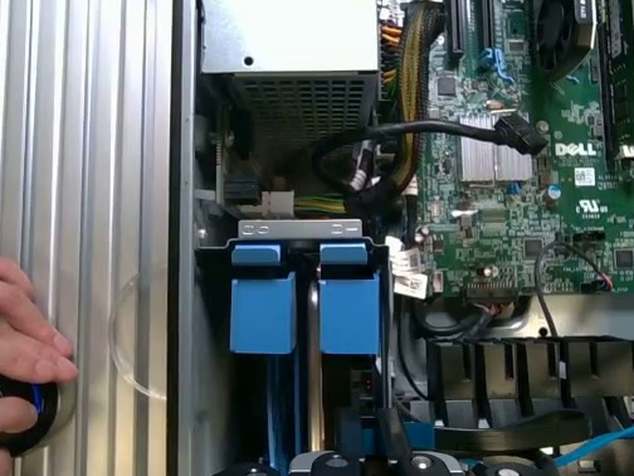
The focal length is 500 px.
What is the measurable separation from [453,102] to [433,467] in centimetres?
26.4

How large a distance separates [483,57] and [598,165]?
0.337 feet

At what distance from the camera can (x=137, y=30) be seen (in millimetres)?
359

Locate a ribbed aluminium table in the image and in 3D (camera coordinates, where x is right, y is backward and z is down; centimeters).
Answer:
(55, 119), at (-18.6, -35.5, -8.5)

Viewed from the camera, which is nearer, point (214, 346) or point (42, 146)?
point (214, 346)

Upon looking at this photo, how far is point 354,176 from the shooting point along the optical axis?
32.4 cm

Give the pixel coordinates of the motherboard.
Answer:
[585,183]

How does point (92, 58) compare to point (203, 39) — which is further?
point (92, 58)

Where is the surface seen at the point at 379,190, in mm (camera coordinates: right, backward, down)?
(31, -248, -24)

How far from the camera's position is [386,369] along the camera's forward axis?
180mm

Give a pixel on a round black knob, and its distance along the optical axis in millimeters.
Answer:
(25, 438), 300 millimeters

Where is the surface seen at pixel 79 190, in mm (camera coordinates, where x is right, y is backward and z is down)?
(-166, -350, -33)

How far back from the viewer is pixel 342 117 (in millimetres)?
221

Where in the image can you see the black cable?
[433,131]

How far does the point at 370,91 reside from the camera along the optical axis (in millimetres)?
191

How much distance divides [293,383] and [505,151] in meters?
0.202

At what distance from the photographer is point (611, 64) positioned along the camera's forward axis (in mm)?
311

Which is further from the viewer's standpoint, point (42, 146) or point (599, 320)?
point (42, 146)

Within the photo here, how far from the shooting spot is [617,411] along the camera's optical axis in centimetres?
22.8

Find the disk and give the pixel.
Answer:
[361,437]

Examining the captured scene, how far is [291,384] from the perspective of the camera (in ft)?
0.650

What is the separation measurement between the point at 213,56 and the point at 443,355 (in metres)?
0.167
